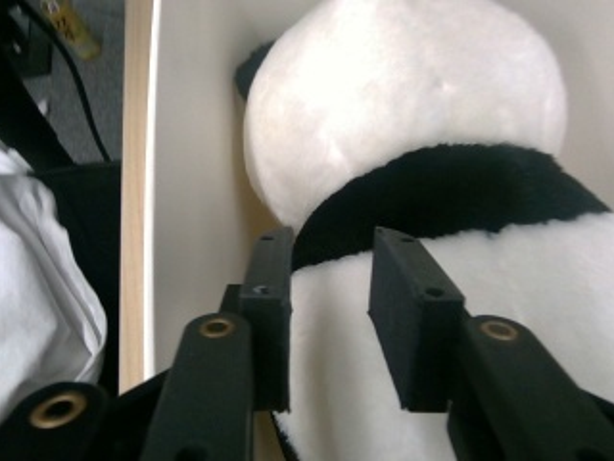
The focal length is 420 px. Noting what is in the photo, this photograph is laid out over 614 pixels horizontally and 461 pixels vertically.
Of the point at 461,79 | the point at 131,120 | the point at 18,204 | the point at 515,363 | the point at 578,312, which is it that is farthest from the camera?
the point at 18,204

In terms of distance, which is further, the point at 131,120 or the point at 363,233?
the point at 131,120

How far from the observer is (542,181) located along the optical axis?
0.133m

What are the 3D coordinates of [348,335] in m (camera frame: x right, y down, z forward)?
(0.011, 0.029, 0.116)

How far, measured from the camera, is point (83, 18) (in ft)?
3.855

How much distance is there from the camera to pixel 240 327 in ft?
0.226

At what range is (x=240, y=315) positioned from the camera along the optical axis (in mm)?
74

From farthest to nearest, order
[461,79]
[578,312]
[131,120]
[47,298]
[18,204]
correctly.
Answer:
[18,204] > [47,298] > [131,120] > [461,79] > [578,312]

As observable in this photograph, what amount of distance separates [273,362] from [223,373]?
0.017 m

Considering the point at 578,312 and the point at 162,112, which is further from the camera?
the point at 162,112

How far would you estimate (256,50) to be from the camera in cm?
21.0

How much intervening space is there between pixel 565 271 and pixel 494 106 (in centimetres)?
5.9

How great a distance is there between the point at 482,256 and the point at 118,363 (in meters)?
0.343

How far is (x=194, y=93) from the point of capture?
168 mm

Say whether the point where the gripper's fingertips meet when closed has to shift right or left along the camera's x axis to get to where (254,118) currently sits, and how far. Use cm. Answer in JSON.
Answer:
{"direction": "left", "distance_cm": 2.6}

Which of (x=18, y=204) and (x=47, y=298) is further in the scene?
(x=18, y=204)

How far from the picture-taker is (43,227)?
36.1cm

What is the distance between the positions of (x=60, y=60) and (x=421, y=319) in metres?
1.371

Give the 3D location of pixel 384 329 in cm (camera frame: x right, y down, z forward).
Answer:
(1.6, 2.1, 9.0)

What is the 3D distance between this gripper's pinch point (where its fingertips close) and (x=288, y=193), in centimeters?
5.8

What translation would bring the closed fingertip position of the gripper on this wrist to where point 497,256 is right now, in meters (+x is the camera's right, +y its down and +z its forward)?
(0.050, 0.001, 0.008)

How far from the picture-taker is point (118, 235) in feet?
1.247

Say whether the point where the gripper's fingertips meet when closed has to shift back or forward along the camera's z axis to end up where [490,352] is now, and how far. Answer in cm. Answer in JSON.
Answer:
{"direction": "back", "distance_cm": 5.0}

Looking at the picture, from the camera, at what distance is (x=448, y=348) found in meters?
0.072

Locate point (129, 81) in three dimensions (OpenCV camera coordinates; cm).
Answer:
(-12.9, -10.8, 29.7)

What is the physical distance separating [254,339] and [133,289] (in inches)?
8.01

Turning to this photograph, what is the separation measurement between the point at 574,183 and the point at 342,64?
0.084 metres
